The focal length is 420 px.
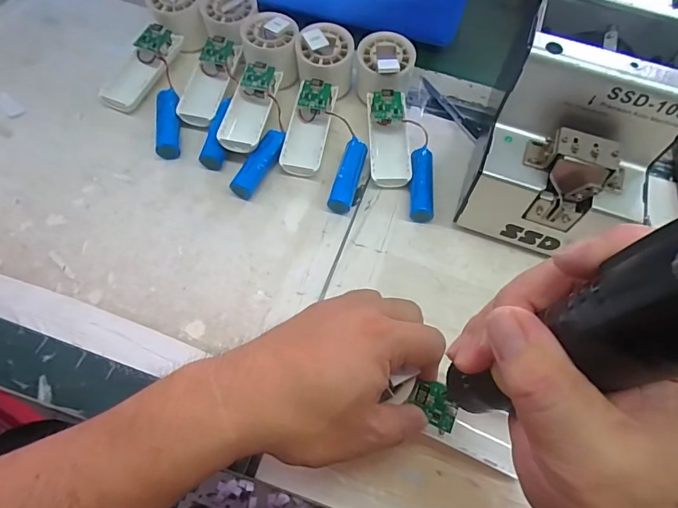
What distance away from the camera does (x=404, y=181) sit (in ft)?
1.290

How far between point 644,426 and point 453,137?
35.1 cm

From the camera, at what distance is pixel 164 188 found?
39.3 cm

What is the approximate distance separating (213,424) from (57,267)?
0.236m

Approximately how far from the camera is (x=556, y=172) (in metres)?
0.302

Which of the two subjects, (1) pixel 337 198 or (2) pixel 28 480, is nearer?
(2) pixel 28 480

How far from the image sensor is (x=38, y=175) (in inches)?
15.51

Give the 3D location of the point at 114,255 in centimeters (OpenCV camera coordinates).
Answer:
(-18.6, 0.1, 36.0)

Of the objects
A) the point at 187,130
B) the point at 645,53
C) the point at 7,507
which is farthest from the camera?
the point at 187,130

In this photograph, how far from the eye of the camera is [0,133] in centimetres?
41.7

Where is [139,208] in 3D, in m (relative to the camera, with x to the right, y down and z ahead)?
(-0.175, -0.040, 0.380)

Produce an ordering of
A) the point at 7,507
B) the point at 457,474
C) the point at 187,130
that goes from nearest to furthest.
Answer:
the point at 7,507 < the point at 457,474 < the point at 187,130

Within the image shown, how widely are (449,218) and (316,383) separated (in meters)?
0.231

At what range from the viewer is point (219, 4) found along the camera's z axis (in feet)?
1.442

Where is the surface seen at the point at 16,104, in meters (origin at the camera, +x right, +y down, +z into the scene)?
(-0.316, -0.148, 0.430)

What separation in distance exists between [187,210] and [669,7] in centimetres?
41.3

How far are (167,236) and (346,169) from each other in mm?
166

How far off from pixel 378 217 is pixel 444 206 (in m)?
0.064

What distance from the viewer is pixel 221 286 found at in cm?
35.0

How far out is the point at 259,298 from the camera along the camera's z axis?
347 mm

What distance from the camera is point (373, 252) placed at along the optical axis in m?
0.371

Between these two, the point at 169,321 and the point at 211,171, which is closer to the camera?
the point at 169,321
